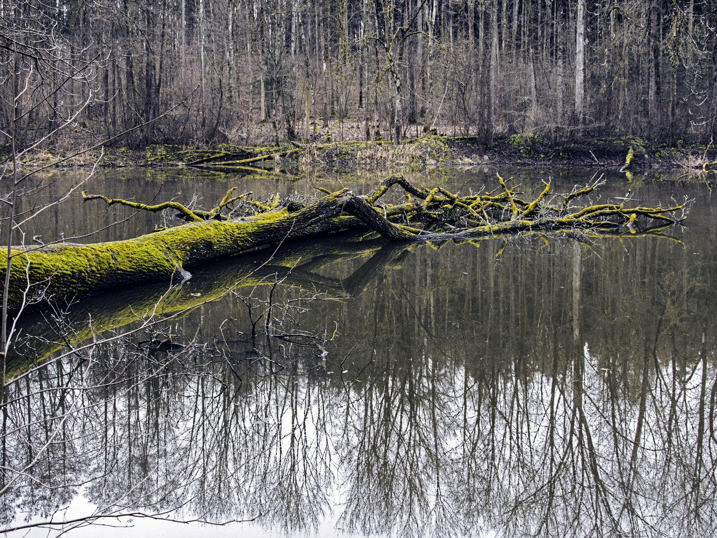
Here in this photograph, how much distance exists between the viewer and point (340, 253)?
8961 mm

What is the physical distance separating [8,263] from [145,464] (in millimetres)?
1670

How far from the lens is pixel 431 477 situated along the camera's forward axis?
3374mm

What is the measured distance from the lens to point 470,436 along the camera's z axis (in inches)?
148

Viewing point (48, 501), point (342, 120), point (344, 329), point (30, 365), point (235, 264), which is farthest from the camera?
point (342, 120)

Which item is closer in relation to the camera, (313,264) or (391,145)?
(313,264)

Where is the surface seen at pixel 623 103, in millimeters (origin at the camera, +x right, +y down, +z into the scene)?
(12313, -7665, 28010)

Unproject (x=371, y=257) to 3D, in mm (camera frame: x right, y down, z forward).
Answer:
(182, -161, 8656)

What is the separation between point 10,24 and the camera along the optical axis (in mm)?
5107

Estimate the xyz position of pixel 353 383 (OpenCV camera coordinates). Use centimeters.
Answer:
(-4, 83, 437)

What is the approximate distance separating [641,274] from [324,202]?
4.44 metres

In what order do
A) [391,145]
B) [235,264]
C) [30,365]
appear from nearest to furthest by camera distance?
1. [30,365]
2. [235,264]
3. [391,145]

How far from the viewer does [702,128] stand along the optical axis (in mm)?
26053

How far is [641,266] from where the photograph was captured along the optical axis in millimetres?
7728

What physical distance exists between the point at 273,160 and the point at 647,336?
24.2 m

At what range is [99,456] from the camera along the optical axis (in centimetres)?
347

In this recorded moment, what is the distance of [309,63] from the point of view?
121 ft

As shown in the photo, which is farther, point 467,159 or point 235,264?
point 467,159

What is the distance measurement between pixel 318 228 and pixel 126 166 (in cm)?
1930

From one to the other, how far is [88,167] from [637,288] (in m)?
21.6

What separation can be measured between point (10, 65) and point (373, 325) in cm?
350

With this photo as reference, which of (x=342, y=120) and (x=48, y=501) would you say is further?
(x=342, y=120)

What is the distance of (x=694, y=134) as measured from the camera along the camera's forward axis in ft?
86.5
